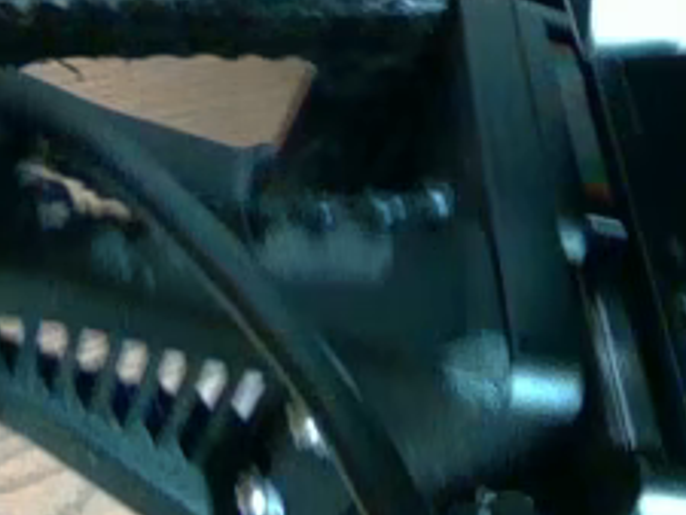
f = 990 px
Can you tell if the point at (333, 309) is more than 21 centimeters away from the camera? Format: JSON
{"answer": false}
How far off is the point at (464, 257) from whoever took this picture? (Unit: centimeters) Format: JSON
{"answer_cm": 11.0}
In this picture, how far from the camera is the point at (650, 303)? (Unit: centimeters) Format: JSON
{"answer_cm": 11.2}
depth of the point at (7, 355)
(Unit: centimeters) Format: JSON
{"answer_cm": 11.6}
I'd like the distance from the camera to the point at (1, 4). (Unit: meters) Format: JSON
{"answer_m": 0.133}
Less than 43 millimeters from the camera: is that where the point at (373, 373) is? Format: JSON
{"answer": false}
